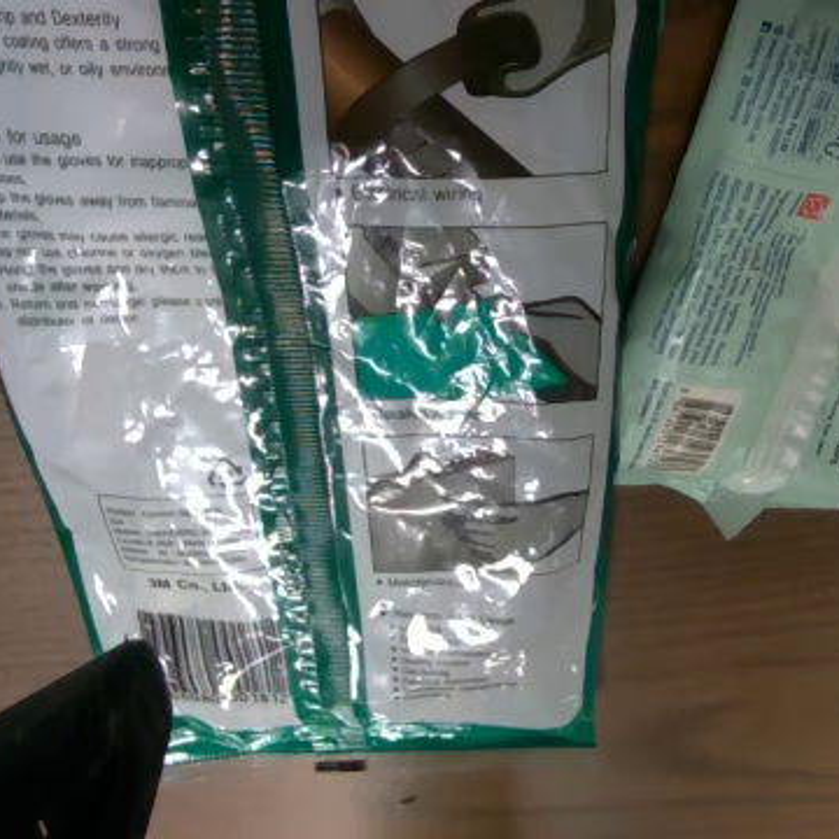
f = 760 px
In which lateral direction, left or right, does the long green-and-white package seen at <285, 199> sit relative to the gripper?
Left.
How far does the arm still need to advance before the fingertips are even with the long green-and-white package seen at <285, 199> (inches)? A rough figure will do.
3 in.
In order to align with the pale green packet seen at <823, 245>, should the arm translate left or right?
Right.
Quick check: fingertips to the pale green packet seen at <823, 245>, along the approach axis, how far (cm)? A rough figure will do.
8 cm.
